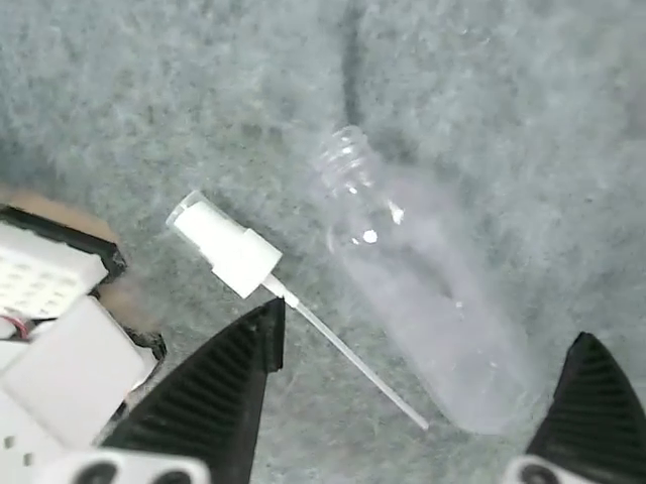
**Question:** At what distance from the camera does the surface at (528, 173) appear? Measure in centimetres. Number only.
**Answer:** 15.6

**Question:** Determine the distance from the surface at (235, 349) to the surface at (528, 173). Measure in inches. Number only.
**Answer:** 4.5

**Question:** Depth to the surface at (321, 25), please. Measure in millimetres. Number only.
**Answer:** 147

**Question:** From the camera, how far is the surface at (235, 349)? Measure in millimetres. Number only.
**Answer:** 109

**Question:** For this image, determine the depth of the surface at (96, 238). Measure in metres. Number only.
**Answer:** 0.200

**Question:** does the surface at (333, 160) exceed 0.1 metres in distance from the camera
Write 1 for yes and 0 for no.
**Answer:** 1

